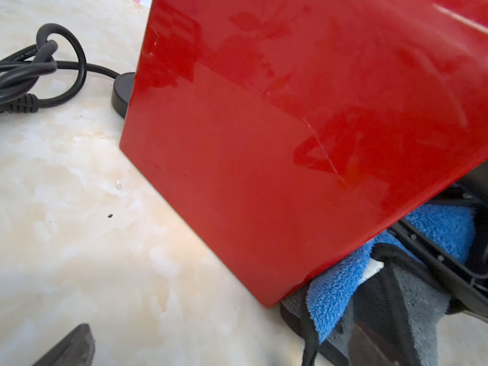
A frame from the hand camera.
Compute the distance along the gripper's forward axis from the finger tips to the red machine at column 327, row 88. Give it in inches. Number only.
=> 2.3
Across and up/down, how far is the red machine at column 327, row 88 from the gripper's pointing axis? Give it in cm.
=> right 4.7, up 7.4
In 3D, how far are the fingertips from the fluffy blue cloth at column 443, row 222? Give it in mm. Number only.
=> 135
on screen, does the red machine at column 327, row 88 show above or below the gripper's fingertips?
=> above
